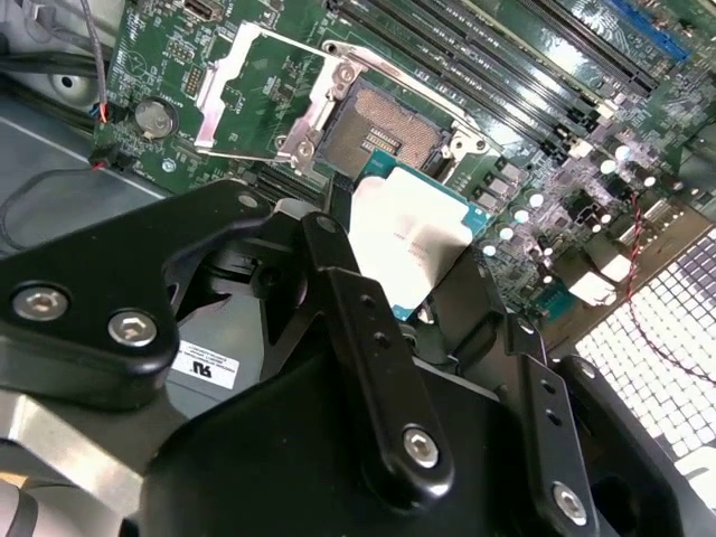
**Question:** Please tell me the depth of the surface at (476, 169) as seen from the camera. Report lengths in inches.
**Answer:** ~9.9 inches

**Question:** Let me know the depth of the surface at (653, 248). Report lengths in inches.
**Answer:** ~9.9 inches

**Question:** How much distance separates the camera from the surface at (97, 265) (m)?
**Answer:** ~0.072 metres

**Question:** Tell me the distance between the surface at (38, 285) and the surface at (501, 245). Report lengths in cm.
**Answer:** ~25.6 centimetres

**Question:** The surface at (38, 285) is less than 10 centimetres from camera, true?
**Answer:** yes

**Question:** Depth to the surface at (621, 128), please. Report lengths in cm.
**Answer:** ~23.6 centimetres

